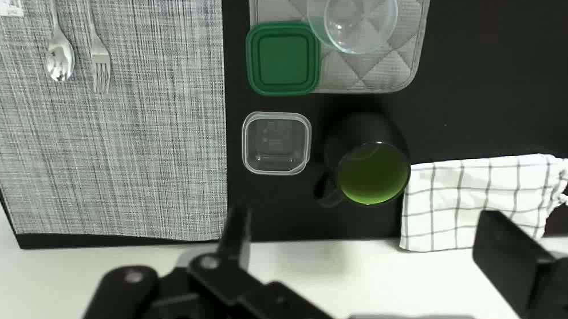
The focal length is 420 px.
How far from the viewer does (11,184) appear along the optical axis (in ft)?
2.021

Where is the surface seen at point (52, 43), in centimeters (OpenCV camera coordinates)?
(-28.3, -14.3, 52.1)

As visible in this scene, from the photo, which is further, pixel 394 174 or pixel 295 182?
pixel 295 182

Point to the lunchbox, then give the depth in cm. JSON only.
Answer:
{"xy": [276, 144], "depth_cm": 57.4}

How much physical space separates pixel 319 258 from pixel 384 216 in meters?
0.119

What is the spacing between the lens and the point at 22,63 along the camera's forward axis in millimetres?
532

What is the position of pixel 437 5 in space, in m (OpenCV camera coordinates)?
(0.179, -0.180, 0.500)

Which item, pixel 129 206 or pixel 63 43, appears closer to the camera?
pixel 63 43

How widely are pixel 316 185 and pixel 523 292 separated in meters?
0.483

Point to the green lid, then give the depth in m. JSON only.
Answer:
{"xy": [282, 59], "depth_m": 0.519}

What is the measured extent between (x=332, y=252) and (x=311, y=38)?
0.329 meters

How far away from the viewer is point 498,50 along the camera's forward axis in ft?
1.720

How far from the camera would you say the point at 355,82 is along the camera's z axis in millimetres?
536

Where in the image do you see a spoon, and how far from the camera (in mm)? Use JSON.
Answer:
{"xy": [59, 56], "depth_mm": 526}

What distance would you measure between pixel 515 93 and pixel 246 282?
1.821ft

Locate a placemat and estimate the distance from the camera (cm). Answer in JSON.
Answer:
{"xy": [140, 141], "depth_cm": 58.4}

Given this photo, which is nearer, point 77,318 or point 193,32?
point 193,32

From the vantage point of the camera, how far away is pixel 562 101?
55.5cm

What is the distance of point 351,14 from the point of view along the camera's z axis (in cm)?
49.5

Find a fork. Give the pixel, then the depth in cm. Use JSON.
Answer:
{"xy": [100, 62], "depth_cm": 53.1}

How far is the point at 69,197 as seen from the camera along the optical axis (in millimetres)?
626

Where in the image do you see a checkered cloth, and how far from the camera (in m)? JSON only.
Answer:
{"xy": [461, 198], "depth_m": 0.619}

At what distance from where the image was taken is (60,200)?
629 millimetres
